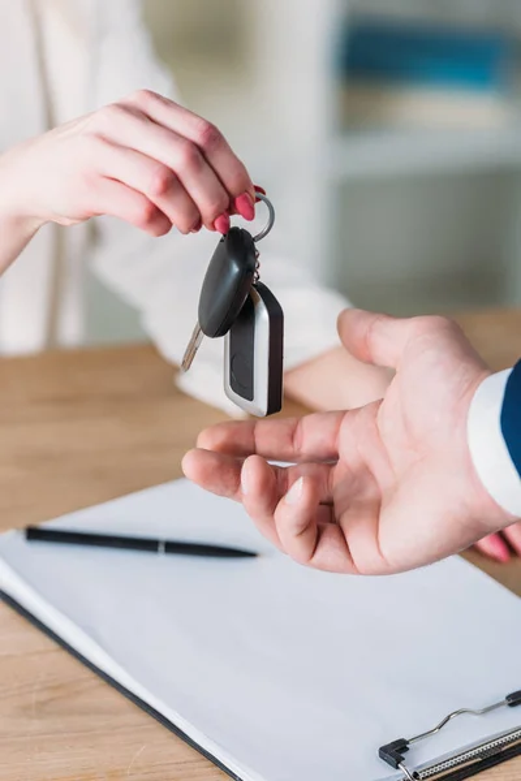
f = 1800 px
what's the real distance the key fob at 255,354 to the keychain at 242,323
Tell me briefly. -> 1.8 cm
Tell me how far into the scene the keychain sits, measured from the camera. Tell me briefly. -> 91.0 cm from the camera.
How far does the black pen lie from the point of view of this shot? Tell me briefly. -> It's roughly 96.9 cm from the lens.
the depth at the car key at 227,284? Tell me briefly. -> About 88.2 cm from the camera.
Can you estimate how far the spot at 119,137 is from the car key at 227,284? Tell me briefly. -> Straight line: 9.9 cm.
From the camera, how far is the key ring at 270,218? Tell me briefly. -> About 90.5 cm from the camera.
Along the viewing direction, how far away is the key fob at 255,354? Tell me briefly. -> It's 90.6 cm away.
